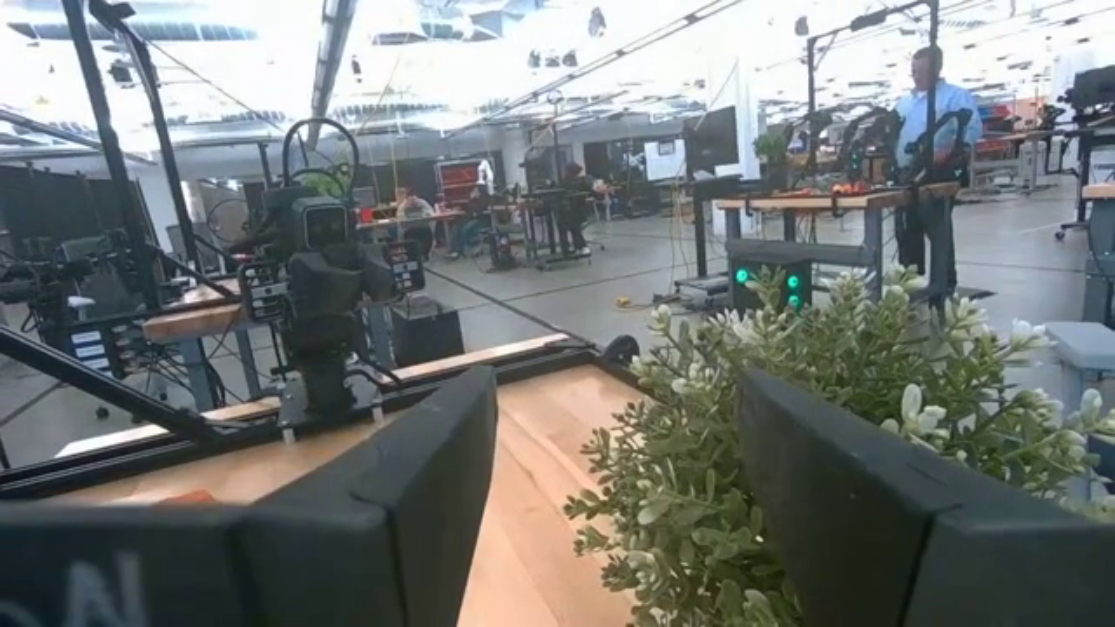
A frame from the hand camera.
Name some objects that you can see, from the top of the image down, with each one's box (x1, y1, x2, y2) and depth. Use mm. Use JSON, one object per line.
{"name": "black monitor", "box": [683, 106, 740, 178], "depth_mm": 4126}
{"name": "green leafy plant", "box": [753, 131, 787, 165], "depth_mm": 3916}
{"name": "wooden workbench", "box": [716, 183, 960, 212], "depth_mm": 2986}
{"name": "black box with green lights", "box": [728, 251, 814, 314], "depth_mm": 3390}
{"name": "green leafy plant", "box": [564, 270, 1115, 627], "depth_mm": 185}
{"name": "wooden workbench", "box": [143, 279, 244, 343], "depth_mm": 1673}
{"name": "wooden workbench", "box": [61, 366, 638, 627], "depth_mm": 401}

